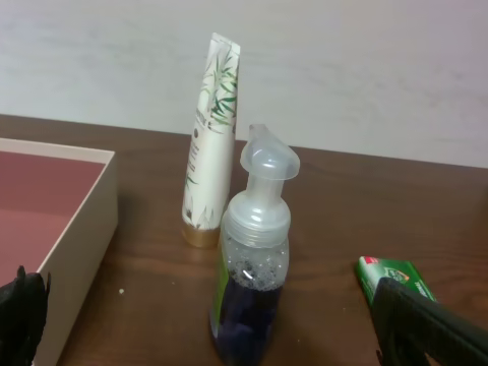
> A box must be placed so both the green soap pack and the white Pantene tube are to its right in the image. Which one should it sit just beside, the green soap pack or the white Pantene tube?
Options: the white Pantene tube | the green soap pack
the white Pantene tube
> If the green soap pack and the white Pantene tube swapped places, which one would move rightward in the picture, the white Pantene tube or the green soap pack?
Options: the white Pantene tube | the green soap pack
the white Pantene tube
